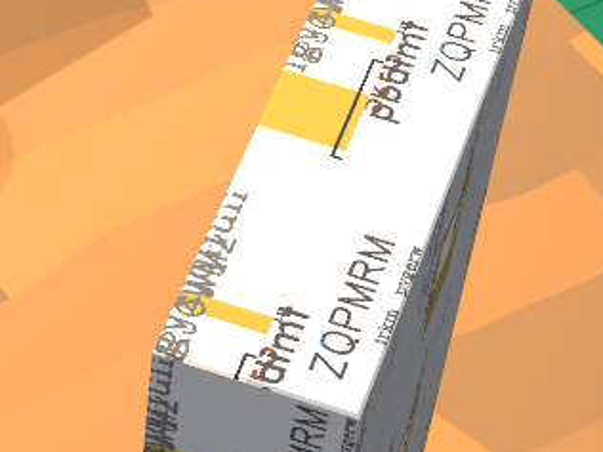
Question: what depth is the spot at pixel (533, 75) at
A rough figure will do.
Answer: Maybe 104 centimetres.

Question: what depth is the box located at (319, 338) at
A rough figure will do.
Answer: Maybe 59 centimetres.

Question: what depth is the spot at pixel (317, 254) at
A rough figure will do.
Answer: Maybe 60 centimetres.

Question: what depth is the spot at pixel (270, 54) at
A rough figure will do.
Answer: Maybe 103 centimetres.

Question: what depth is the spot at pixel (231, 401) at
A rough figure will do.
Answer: Maybe 59 centimetres.

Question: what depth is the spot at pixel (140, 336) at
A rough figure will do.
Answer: Maybe 93 centimetres.

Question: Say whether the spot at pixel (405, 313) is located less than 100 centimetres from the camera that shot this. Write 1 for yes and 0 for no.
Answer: 1

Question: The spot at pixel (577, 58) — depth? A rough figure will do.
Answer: About 105 centimetres.

